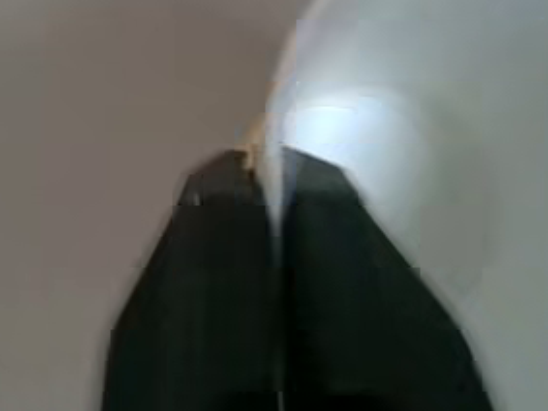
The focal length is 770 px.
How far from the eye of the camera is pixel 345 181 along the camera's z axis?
0.08 m

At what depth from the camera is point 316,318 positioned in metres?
0.07

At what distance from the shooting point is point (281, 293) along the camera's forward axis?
0.231ft

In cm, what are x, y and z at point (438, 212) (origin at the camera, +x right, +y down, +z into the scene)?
(3.1, 0.1, 15.2)

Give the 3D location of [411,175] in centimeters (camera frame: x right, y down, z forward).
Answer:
(2.6, -0.6, 15.0)

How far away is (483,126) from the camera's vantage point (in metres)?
0.14

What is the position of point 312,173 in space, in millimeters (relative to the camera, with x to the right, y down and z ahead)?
(4, -3, 80)

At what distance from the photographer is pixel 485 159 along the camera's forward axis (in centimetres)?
14.6

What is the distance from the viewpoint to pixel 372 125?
146 mm

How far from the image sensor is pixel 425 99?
0.14 m

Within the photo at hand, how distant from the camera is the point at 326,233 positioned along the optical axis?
2.88 inches

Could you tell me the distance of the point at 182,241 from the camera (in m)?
0.07
